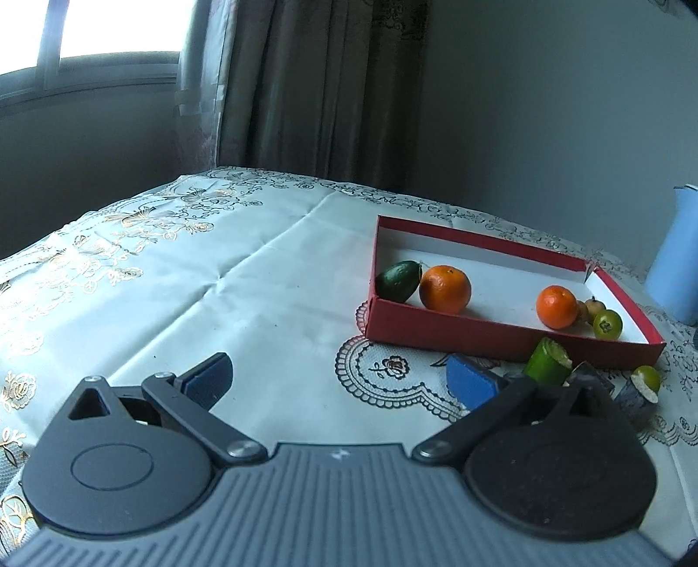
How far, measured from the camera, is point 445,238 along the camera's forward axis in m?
0.37

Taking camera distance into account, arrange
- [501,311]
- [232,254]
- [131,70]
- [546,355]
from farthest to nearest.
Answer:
[131,70]
[232,254]
[501,311]
[546,355]

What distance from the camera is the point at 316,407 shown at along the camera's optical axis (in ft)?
0.56

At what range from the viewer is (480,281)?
326mm

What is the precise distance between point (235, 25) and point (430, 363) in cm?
74.6

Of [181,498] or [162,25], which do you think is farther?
[162,25]

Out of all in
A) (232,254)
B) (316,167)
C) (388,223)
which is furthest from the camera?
(316,167)

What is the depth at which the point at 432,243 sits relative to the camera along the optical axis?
0.37m

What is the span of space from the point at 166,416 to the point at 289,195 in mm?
455

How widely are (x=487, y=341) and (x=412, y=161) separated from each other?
1189 mm

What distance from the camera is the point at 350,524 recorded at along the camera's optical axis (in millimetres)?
41

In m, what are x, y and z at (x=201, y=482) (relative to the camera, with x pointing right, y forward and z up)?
(-0.026, 0.048, -0.038)

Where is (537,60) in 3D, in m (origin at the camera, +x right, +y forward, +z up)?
(0.696, 0.800, 0.766)

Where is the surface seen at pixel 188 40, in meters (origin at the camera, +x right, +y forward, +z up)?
(-0.366, 0.564, 0.569)

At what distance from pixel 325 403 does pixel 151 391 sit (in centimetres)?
11.1

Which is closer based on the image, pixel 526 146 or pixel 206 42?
pixel 206 42

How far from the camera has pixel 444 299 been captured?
0.24m

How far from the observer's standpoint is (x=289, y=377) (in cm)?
18.7

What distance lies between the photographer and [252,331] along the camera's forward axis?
217 mm

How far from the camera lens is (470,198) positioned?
1.16m

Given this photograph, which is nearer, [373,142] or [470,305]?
[470,305]

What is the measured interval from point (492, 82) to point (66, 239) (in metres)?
1.29

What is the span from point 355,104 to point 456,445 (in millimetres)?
992
